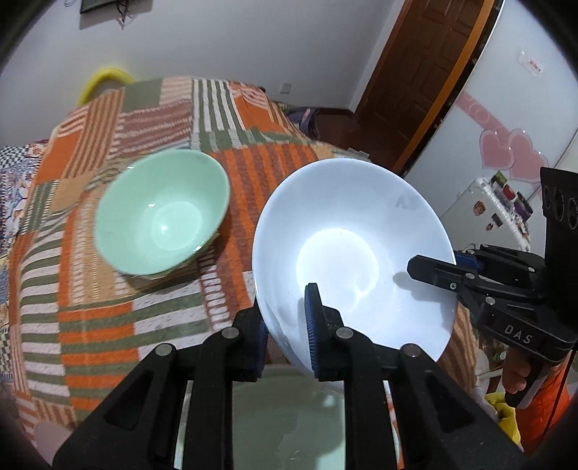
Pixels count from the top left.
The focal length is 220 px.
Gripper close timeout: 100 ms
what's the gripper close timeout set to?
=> 100 ms
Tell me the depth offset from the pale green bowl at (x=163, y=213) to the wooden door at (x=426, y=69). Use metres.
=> Roughly 0.926 m.
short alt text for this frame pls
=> Grippers and bowls over a striped cloth
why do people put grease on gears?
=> It cuts friction and wear between the teeth.
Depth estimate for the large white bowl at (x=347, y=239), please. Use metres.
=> Roughly 0.165 m.
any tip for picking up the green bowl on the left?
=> Grip it gently by the rim
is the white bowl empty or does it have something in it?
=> The white bowl is empty.
